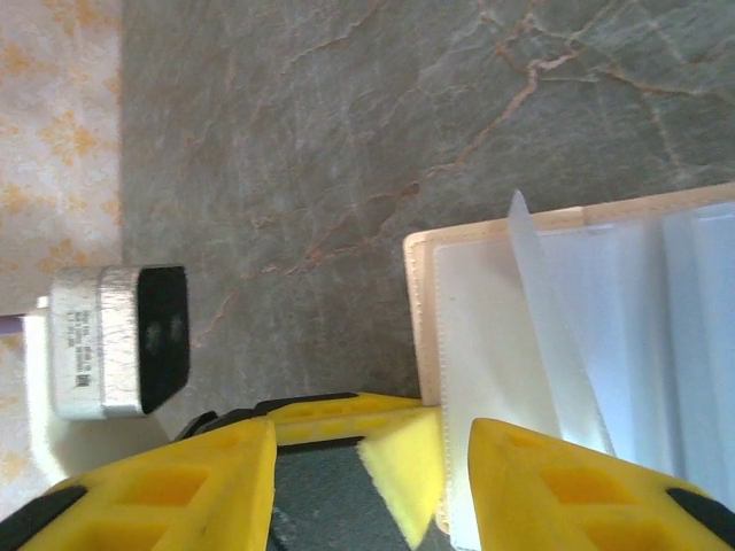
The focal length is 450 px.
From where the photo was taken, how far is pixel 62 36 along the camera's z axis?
19.12 inches

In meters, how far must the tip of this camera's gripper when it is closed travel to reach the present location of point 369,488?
0.038

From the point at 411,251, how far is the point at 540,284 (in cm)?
4.5

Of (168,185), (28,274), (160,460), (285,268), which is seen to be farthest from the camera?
(28,274)

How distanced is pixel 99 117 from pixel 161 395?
50.5 centimetres

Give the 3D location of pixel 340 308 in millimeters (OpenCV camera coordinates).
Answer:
(-14, 16, 201)

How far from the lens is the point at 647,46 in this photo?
0.367 feet

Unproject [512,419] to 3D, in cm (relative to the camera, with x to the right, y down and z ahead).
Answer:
(4.1, 4.3, 13.1)

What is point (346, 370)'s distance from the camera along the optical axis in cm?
19.9

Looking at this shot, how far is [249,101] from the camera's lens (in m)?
0.259

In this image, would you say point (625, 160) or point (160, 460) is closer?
point (160, 460)

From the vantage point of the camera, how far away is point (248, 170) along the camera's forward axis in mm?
261

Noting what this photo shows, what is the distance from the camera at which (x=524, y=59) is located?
0.446 feet

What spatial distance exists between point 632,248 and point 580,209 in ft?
0.057

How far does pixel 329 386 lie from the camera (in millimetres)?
208

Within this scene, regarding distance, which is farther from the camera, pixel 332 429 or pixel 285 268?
pixel 285 268

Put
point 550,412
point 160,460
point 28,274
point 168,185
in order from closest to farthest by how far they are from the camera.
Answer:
1. point 160,460
2. point 550,412
3. point 168,185
4. point 28,274

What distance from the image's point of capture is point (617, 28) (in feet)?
0.384

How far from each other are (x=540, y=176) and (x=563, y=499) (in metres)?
0.091

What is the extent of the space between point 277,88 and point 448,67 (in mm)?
114

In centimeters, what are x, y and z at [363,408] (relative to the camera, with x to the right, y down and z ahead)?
(-0.3, 4.9, 16.2)

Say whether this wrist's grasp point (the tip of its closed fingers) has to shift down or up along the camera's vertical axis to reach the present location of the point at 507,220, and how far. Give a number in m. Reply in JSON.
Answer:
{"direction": "up", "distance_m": 0.051}

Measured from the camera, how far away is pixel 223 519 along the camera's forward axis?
6.4cm

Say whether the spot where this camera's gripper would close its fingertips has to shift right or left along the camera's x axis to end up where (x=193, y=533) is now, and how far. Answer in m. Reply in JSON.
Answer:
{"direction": "left", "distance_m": 0.022}

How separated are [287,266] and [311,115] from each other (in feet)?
0.249

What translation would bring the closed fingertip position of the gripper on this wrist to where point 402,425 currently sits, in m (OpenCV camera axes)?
(0.009, 0.012, 0.043)

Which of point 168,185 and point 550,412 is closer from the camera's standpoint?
point 550,412
